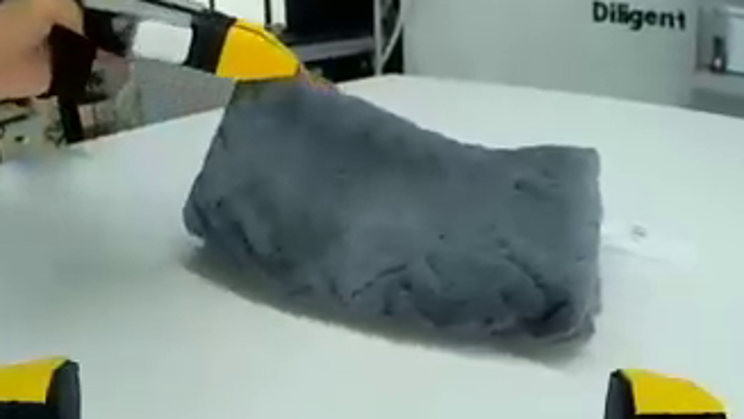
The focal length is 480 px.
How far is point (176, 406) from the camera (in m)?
0.190
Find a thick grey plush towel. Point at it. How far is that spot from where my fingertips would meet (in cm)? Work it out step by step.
Where the fingertips would meet: at (366, 351), depth ~ 12.8 cm
Thick grey plush towel: at (374, 217), depth ~ 26.7 cm
Forward = object depth - fingertip depth = 26.7 - 12.8 = 13.9 cm
Right of the fingertips ~ 1.5 cm
Down from the fingertips ~ -2.0 cm
Total distance = sqrt(forward**2 + right**2 + down**2) = sqrt(13.9**2 + 1.5**2 + (-2.0)**2) = 14.1 cm
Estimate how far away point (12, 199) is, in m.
0.458
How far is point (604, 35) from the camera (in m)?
2.180
